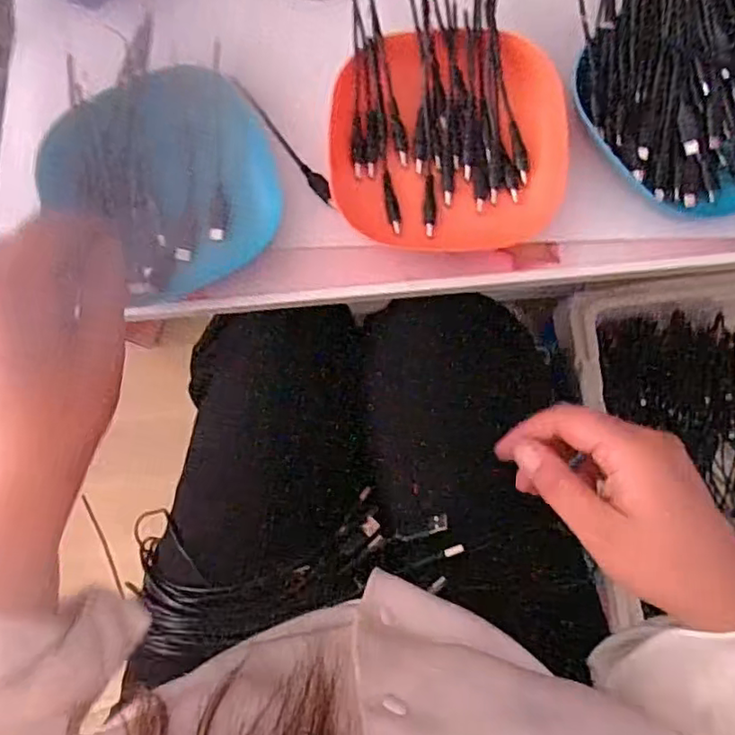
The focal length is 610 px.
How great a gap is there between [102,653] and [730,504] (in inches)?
30.97

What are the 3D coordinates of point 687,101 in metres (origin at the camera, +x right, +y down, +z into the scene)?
(0.190, -0.158, 0.365)

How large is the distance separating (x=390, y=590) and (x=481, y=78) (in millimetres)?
305

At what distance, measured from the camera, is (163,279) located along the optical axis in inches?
15.05

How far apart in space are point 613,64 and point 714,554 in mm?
278

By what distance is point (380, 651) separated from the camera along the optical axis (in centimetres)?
27.4

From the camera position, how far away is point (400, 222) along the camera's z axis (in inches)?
15.00

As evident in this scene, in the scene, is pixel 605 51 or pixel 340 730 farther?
pixel 605 51

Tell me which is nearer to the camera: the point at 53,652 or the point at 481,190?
the point at 53,652

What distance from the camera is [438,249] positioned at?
0.38m

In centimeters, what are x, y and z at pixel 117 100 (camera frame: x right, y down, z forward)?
(-15.3, -16.3, 37.5)

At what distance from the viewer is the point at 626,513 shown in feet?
0.95

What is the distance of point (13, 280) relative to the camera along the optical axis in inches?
9.85

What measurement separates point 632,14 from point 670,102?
56 mm

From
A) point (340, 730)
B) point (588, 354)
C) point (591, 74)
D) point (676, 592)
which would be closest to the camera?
point (340, 730)

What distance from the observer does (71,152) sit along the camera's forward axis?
376mm

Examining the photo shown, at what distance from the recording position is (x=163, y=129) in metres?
0.38

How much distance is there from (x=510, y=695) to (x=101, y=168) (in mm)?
366

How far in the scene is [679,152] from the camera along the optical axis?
366 millimetres

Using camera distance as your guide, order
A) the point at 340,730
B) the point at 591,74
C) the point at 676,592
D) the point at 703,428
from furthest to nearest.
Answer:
the point at 703,428, the point at 591,74, the point at 676,592, the point at 340,730

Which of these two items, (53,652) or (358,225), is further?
(358,225)

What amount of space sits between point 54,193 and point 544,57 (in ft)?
1.01

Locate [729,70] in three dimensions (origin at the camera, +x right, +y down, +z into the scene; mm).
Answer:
(214, -176, 364)
